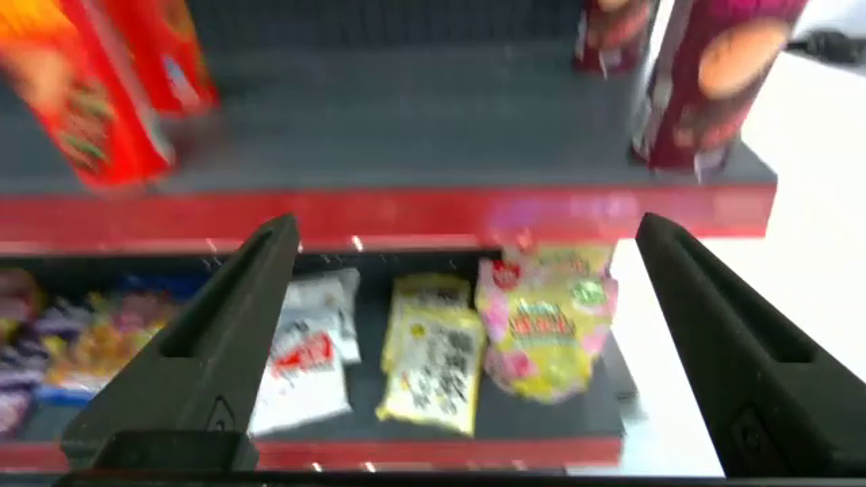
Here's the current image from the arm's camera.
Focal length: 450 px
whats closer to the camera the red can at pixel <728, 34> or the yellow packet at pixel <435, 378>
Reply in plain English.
The red can, I think.

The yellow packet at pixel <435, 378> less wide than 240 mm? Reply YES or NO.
YES

